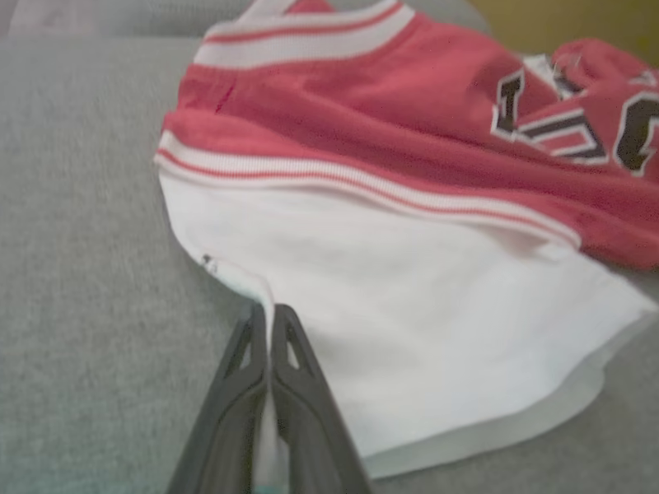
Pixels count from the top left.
Of the garment at pixel 398,283 and point 105,106, the one with the larger depth is point 105,106.
As the crow flies, point 505,299 to point 588,245 is 2 in.
Ranking point 267,177 and point 452,338 by depth, the farther comes out as point 267,177.
